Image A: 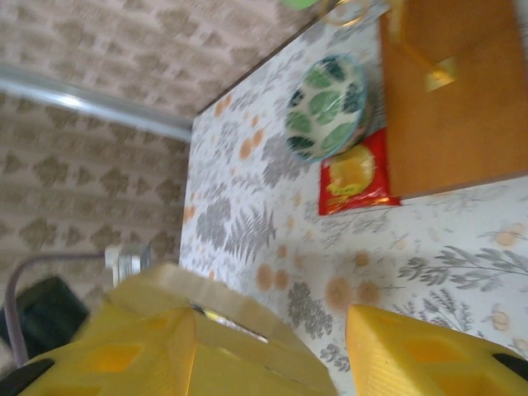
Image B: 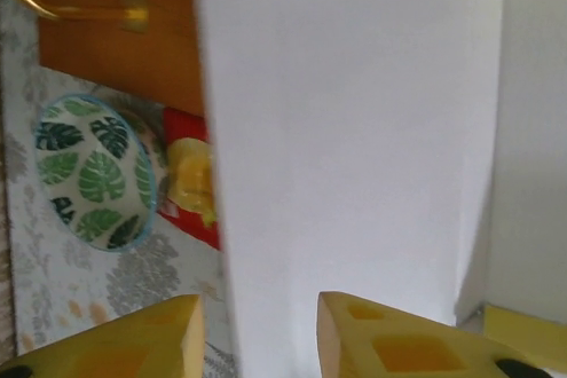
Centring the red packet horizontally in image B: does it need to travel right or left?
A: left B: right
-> B
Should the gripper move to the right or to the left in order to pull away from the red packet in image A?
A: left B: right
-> A
